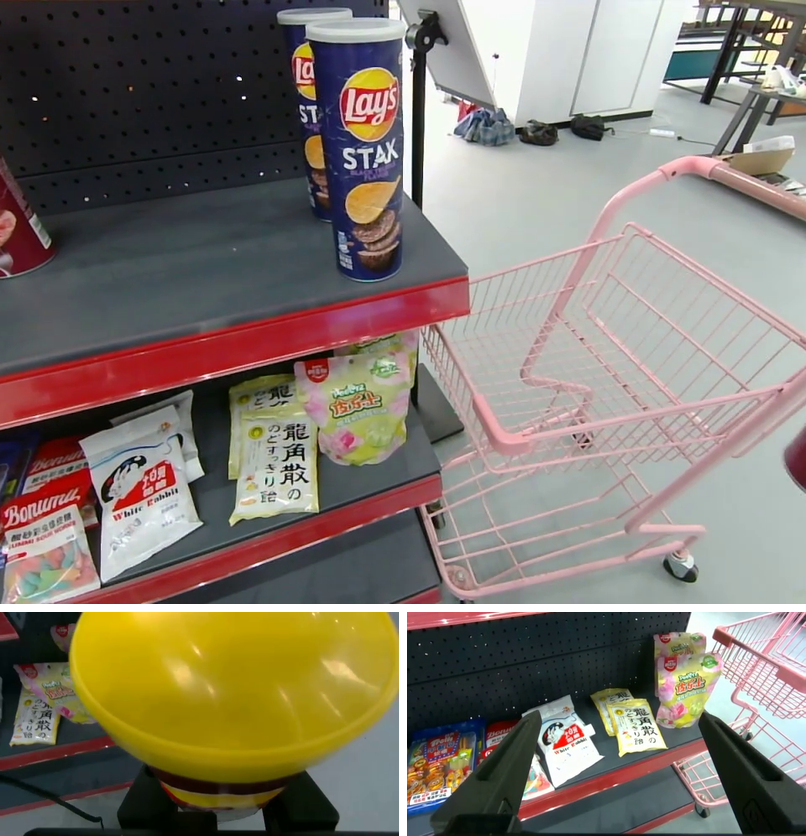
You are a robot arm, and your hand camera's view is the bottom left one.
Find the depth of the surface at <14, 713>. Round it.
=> 67 cm.
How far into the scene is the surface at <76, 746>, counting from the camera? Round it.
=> 62 cm.
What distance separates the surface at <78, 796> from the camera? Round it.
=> 95 cm.
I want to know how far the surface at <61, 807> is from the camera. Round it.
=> 96 cm.
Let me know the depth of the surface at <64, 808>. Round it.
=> 96 cm.
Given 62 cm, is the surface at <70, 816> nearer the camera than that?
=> No.
